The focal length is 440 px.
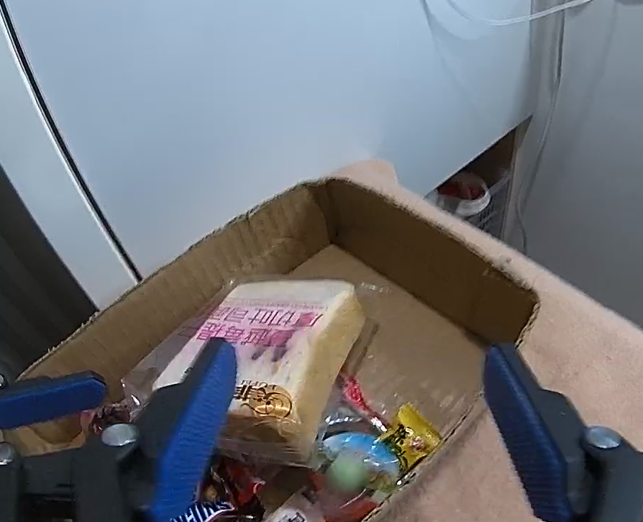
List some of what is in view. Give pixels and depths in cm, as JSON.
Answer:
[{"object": "small candy bag", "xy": [364, 463], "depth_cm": 18.9}]

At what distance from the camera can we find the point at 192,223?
1.106ft

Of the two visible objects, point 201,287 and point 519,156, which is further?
point 519,156

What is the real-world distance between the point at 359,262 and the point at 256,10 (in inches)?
7.57

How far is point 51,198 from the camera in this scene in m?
0.243

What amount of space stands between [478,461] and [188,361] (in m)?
0.154

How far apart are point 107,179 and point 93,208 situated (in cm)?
2.3

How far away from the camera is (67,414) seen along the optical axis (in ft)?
0.500

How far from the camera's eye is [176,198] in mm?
316

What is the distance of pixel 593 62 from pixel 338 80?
0.413m

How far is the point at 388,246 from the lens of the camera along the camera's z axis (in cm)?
27.4

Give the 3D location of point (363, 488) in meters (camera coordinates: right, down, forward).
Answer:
(0.018, 0.105, 0.185)

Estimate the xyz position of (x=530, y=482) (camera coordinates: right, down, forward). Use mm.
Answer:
(42, 46, 76)

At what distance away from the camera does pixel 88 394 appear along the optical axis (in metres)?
0.156

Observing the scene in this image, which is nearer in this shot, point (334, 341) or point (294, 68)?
point (334, 341)

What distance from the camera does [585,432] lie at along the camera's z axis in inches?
2.84

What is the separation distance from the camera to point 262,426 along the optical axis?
162mm

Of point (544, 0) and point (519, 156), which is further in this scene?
point (519, 156)
